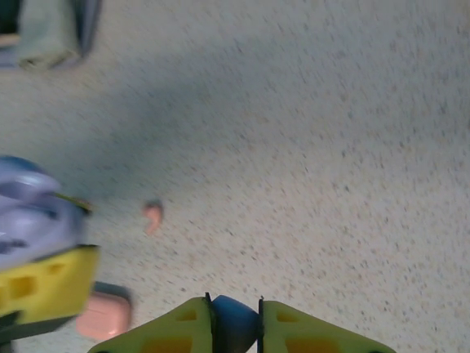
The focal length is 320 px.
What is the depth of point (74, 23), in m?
0.372
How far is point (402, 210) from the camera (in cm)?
26.7
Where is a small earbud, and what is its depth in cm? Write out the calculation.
Position in the image: (155, 214)
Endpoints: (152, 203), (152, 233)
Apparent span = 233 - 203 = 30 px
Actual span ~ 3.2 cm
Depth = focal length * actual span / apparent span = 320 * 3.2 / 30 = 34.1 cm
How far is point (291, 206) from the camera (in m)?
0.295
